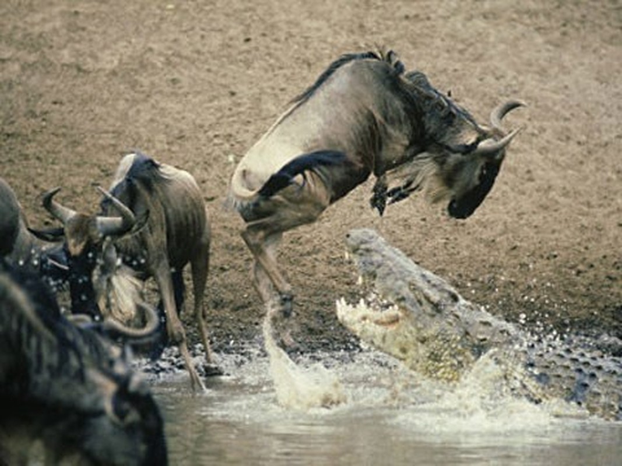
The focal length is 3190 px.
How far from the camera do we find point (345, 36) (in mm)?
34625

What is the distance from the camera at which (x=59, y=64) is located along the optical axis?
109 feet

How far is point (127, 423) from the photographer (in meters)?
9.18

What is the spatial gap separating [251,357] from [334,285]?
2777 mm

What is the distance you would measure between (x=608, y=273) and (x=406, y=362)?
24.5ft

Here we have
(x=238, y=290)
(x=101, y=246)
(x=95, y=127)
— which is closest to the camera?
(x=101, y=246)

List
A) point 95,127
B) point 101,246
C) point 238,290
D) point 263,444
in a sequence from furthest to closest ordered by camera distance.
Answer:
1. point 95,127
2. point 238,290
3. point 101,246
4. point 263,444

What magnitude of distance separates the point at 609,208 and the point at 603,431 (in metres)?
12.1

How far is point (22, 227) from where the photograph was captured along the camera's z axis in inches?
834

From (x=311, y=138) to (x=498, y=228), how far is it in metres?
6.96

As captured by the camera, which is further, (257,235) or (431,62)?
(431,62)

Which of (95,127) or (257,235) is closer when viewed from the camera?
(257,235)

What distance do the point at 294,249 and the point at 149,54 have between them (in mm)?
8196

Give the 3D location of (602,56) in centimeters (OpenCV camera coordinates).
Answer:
(317, -193, 3475)

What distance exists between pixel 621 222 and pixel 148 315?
17.5 m

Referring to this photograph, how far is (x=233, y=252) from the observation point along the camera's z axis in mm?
25969

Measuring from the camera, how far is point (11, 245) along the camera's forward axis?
20.4m

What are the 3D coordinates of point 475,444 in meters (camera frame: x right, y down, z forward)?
(0.77, 1.00, 15.00)

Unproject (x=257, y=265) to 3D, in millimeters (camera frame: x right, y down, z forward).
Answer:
(-342, 213, 20609)

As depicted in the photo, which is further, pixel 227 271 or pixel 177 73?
pixel 177 73

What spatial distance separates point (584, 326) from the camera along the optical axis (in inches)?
919

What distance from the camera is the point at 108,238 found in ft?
62.8

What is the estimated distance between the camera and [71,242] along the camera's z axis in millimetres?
19000
